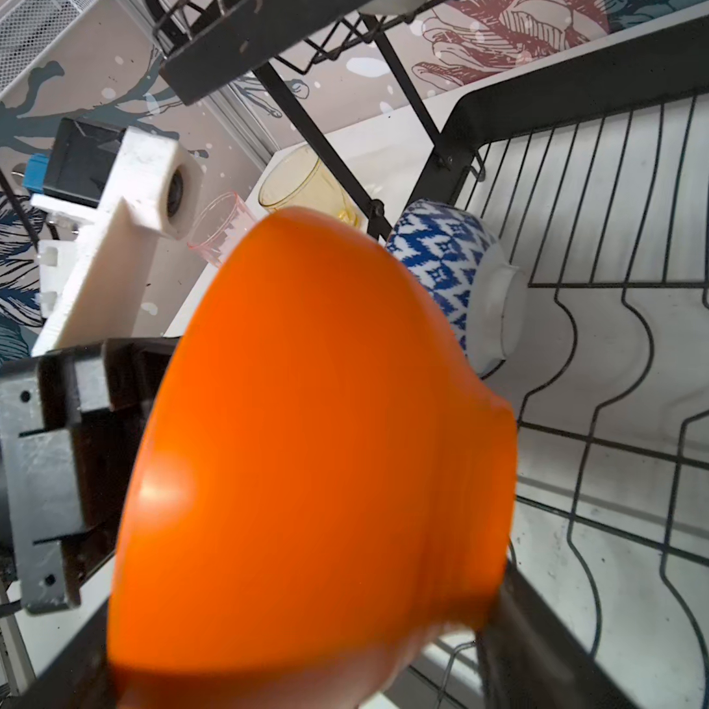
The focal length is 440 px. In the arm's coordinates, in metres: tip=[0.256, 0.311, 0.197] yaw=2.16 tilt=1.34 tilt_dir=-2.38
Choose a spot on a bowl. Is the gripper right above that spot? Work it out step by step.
Bowl: pixel (309, 435)
Spot straight below the gripper: (550, 680)
Error right in the picture ≈ 0.025 m, after correcting for the viewing angle (in raw pixels, the point is left of the landing spot)
Error up in the picture ≈ 0.001 m
Picture right, in the arm's axes = (cos(yaw), sin(yaw)) = (cos(2.16), sin(2.16)) = (-0.556, 0.831)
Picture up, in the arm's axes = (-sin(yaw), cos(yaw)) = (-0.831, -0.556)
Move = error right × picture right + error up × picture up = 0.025 × (-0.556, 0.831) + 0.001 × (-0.831, -0.556) = (-0.015, 0.020) m
Goal = tip + move = (0.256, 0.311) + (-0.015, 0.020) = (0.241, 0.331) m
Distance to move = √((-0.015)² + 0.020²) = 0.025 m
Lined up (within 0.02 m)? 0.025 ≥ 0.02, so no
